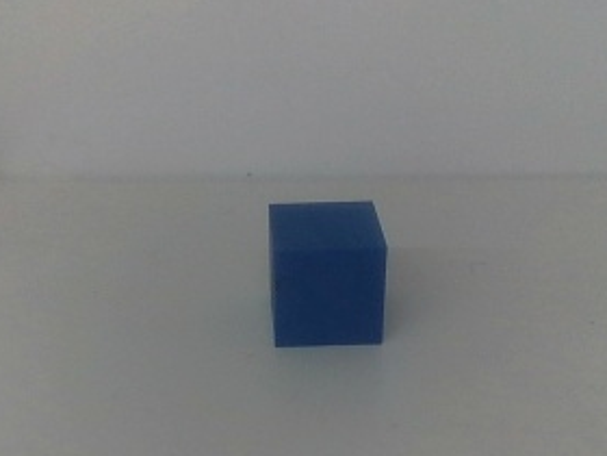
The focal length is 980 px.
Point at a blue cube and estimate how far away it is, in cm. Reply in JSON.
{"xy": [328, 274], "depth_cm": 43.2}
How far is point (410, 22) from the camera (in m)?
0.58
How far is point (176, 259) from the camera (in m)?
0.55
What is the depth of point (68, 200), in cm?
62.3
